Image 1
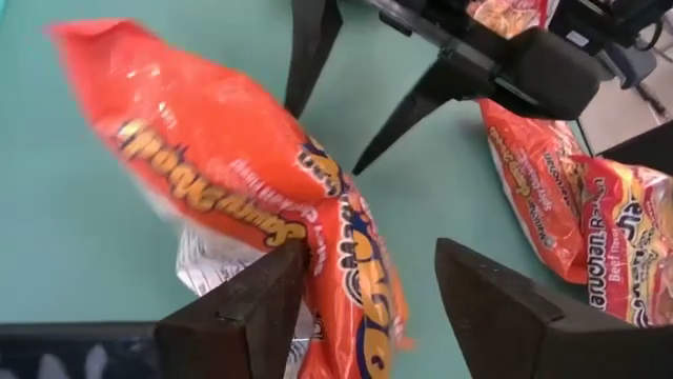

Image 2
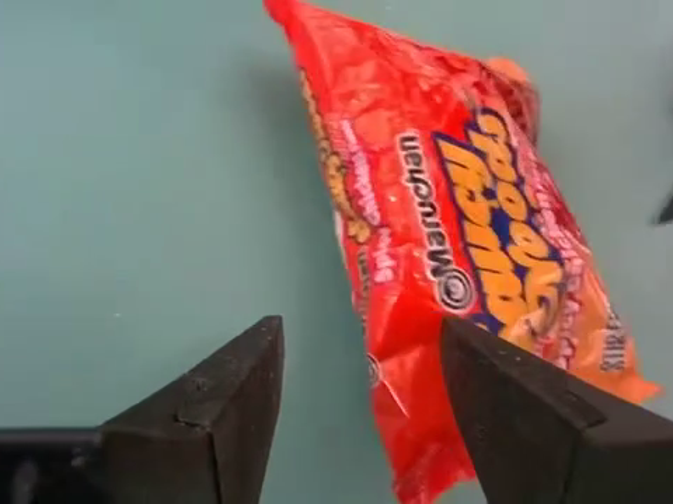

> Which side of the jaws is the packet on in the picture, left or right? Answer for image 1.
Left
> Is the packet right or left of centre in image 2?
Right
